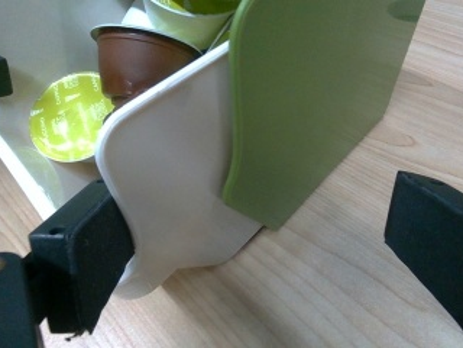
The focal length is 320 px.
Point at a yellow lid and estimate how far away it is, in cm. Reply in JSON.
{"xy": [70, 110], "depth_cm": 16.1}
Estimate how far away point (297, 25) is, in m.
0.088
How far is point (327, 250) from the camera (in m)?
0.165
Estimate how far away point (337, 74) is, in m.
0.125
